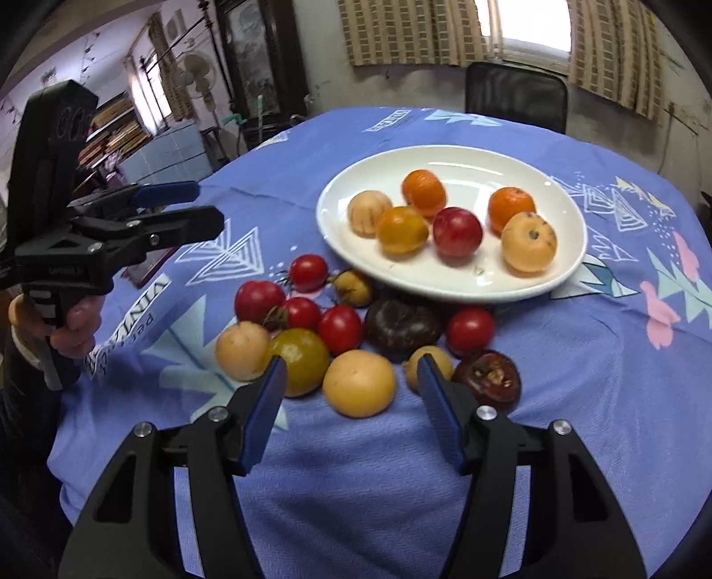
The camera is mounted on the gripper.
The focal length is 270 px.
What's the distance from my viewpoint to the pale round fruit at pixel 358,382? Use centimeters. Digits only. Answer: 13.9
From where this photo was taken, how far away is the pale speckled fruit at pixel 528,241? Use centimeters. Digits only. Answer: 16.6
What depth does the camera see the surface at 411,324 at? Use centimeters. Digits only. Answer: 16.1
